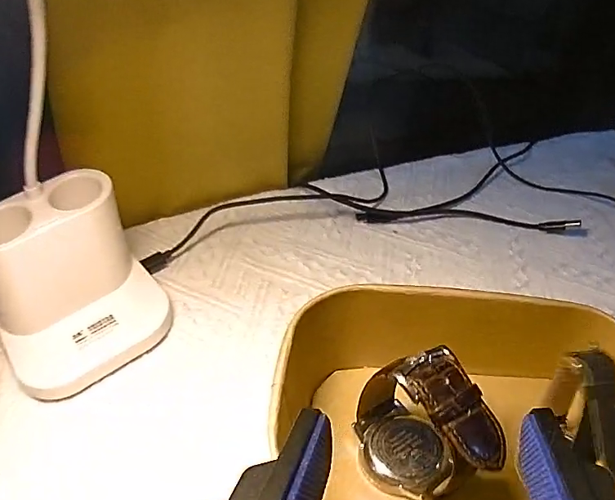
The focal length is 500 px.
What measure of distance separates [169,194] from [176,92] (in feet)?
0.257

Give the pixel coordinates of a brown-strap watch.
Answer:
(424,437)

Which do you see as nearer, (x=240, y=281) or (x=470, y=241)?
(x=240, y=281)

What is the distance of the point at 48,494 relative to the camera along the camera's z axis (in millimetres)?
193

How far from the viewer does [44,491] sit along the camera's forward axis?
0.194 metres

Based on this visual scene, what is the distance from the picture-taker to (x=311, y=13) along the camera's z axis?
313 millimetres

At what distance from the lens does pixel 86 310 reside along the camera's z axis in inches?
10.76

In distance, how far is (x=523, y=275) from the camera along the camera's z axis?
32.0 cm

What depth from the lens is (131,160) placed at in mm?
331

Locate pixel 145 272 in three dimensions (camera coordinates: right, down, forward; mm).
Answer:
(-101, 12, 302)

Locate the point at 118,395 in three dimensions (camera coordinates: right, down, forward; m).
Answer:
(-0.101, 0.072, 0.242)

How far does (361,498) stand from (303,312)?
8.4 cm

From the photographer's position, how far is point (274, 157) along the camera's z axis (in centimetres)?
37.9

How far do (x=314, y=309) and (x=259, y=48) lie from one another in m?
0.182

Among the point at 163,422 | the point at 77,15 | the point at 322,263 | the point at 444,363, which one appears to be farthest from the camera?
the point at 322,263

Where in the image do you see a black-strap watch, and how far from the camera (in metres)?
[595, 400], 0.154 metres

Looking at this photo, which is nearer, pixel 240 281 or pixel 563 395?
pixel 563 395

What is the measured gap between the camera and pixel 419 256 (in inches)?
13.28

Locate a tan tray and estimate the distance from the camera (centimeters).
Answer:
(465,302), 22.4 centimeters

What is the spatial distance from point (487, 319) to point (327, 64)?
0.727 ft
